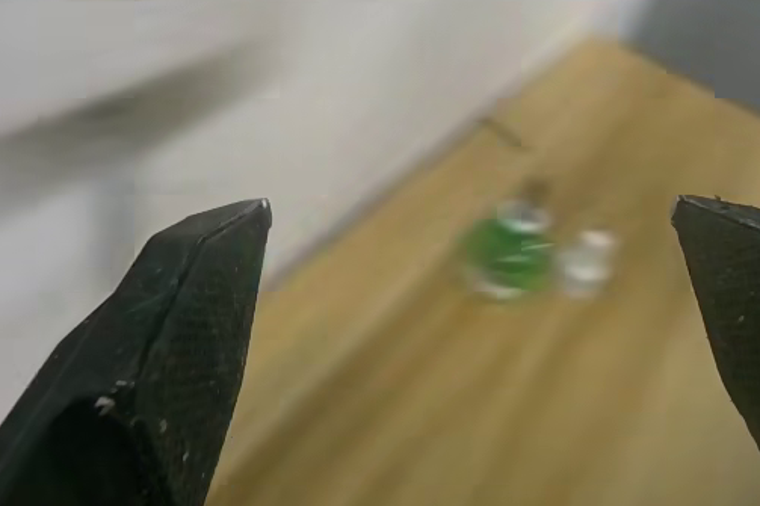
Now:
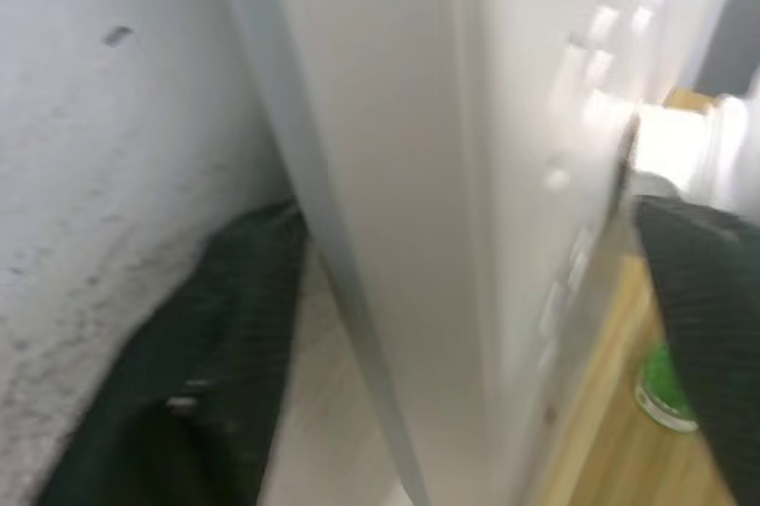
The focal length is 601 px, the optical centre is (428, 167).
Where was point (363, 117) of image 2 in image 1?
out of view
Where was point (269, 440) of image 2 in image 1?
on the gripper
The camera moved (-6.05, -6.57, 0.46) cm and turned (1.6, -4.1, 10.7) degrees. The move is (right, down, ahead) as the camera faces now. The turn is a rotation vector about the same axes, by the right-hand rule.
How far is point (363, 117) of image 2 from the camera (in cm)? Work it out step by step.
Same point in image 1: out of view, so can't triangulate
Depth by eye ~ 5.7 cm
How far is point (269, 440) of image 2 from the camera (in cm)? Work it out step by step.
Same point in image 1: it moves with the camera, so can't triangulate
Depth by eye ~ 6.9 cm
